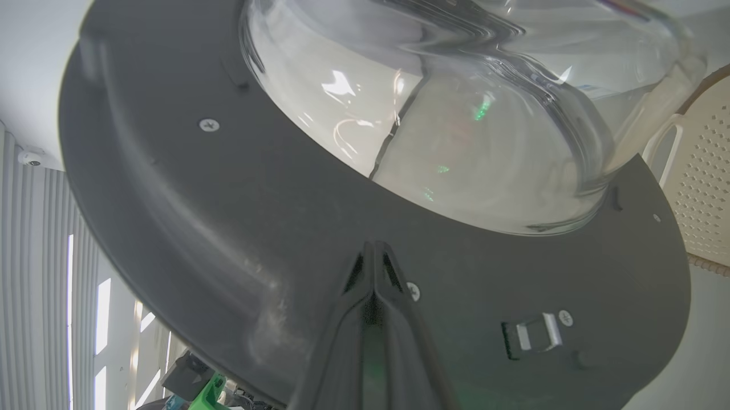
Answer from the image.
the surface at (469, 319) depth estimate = 0.121 m.
